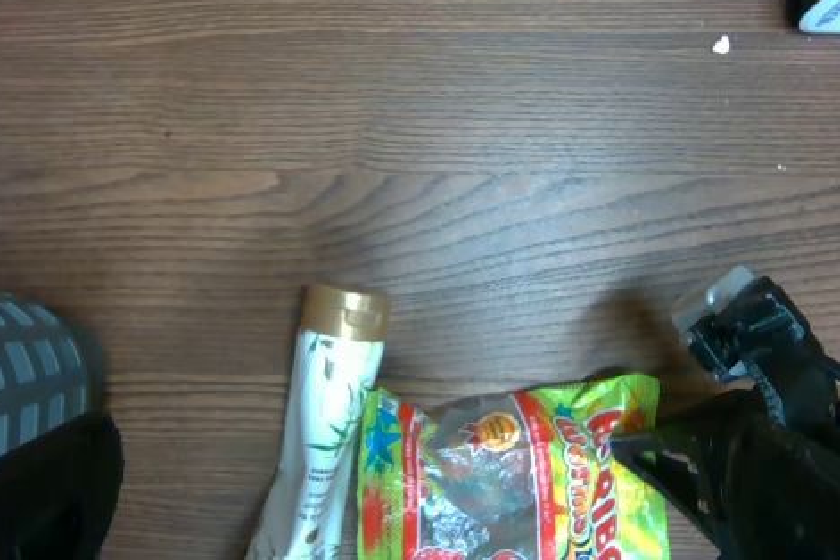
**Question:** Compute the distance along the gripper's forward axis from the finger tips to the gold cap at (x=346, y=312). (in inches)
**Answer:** 7.2

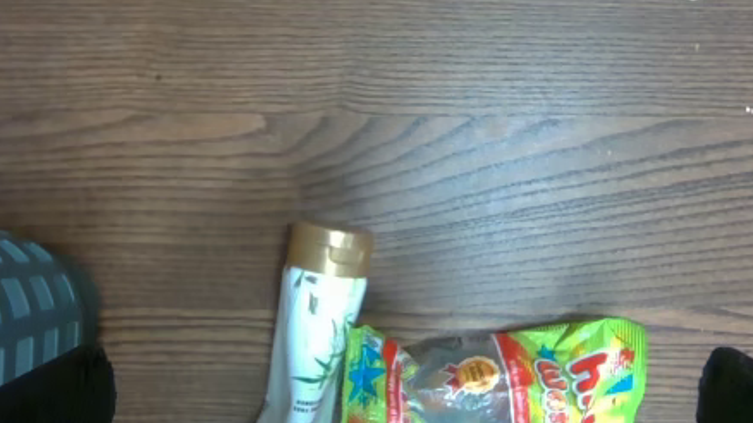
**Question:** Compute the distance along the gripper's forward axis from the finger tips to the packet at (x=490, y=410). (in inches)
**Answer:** 5.8

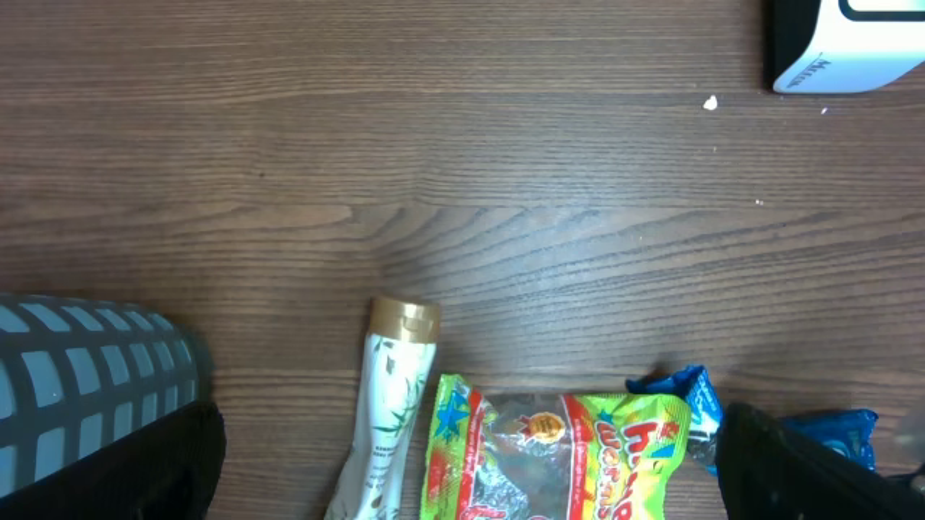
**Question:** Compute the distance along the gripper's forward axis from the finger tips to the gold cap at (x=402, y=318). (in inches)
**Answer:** 7.3

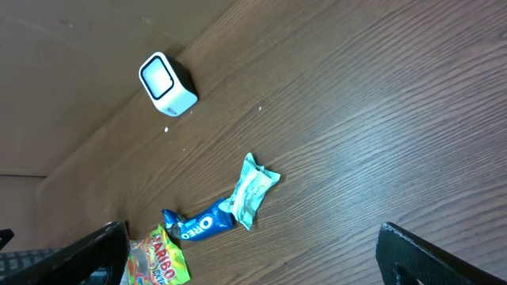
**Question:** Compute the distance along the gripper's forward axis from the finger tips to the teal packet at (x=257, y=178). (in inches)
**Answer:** 12.2

